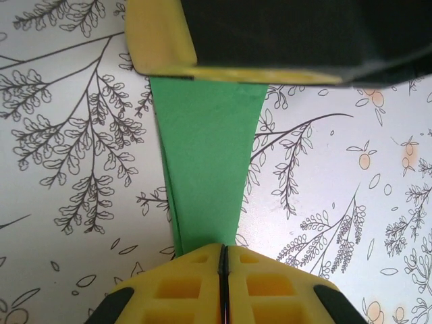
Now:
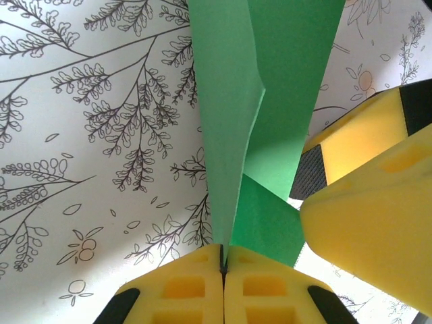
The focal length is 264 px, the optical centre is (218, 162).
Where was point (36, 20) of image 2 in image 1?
out of view
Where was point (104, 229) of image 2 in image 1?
[41, 291]
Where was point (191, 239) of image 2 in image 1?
hidden
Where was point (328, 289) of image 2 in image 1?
on the gripper
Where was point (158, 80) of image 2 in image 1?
[116, 88]
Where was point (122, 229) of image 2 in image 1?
[69, 290]
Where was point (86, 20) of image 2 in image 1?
[17, 18]
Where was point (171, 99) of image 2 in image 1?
[134, 111]
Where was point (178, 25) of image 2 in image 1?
hidden
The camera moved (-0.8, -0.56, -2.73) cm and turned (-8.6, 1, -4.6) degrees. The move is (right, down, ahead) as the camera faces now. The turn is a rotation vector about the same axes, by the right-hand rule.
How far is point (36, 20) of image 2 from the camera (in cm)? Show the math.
In image 1: out of view, so can't triangulate
Estimated depth ≈ 8.8 cm
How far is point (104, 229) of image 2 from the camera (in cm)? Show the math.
In image 1: (41, 291)
Lens distortion: small
With the camera's turn undone = (41, 291) rotated by (8.6, -1, 4.6) degrees = (36, 232)
Disparity in x = 36 - 104 = -68 px
Pixels from centre = 36 - 218 = -182 px
Depth = (focal length · move right - pixels from centre · move ahead) / disparity = (264 · (-0.8) - (-182) · (-2.73)) / (-68) = (-211.2 - 496.86) / (-68) = -708.06 / (-68) = 10.4 cm
